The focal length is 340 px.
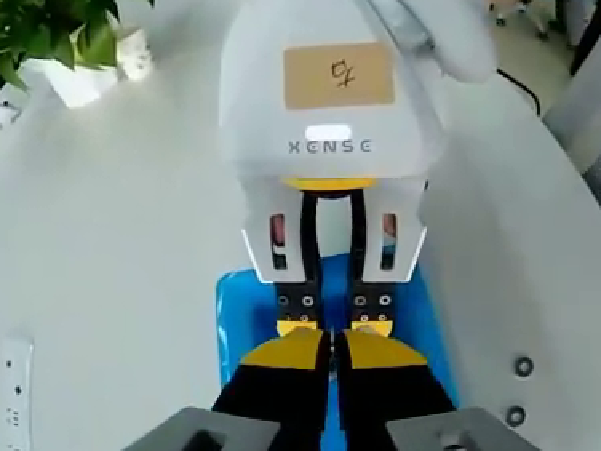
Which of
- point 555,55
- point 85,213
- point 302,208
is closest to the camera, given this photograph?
point 302,208

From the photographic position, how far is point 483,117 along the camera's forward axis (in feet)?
1.03

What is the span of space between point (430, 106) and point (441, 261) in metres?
0.19

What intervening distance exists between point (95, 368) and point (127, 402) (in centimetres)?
4.4

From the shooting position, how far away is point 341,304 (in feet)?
0.76

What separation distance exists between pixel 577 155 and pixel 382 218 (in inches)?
12.30

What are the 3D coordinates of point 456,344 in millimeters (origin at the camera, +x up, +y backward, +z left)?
(-86, -205, -104)

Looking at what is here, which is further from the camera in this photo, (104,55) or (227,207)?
(104,55)

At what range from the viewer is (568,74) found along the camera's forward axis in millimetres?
1351

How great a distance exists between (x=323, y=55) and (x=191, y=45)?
1.756 ft

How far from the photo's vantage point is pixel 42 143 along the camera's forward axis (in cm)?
41.7

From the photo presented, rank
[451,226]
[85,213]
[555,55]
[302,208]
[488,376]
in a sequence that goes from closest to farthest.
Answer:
[302,208] → [488,376] → [451,226] → [85,213] → [555,55]

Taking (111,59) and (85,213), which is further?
(111,59)

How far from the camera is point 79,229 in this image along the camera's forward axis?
309 millimetres

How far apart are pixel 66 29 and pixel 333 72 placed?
44.7 cm

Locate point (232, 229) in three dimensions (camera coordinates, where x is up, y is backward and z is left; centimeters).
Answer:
(-0.4, -28.3, 5.8)

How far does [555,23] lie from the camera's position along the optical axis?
5.146 feet

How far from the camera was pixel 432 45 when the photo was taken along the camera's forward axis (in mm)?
74

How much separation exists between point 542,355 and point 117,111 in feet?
1.84

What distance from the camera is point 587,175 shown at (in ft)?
0.89

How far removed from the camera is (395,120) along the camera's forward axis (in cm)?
7.1

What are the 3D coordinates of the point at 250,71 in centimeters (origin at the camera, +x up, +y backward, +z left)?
(3.7, -7.4, 1.3)

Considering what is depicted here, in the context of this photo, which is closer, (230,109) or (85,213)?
(230,109)
